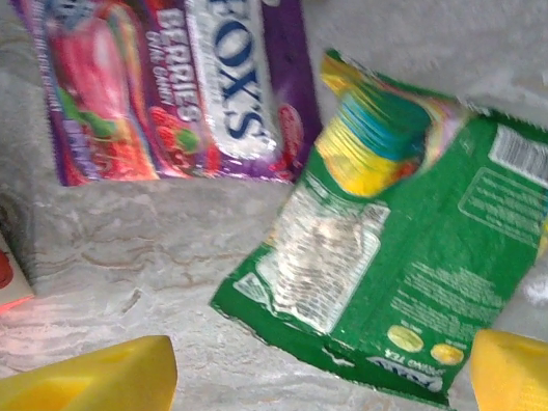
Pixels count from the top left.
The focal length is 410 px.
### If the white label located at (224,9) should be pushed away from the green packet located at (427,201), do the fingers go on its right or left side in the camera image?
right

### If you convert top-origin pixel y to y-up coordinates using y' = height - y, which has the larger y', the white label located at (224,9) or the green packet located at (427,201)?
the white label

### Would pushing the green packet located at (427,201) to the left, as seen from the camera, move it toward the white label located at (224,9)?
yes

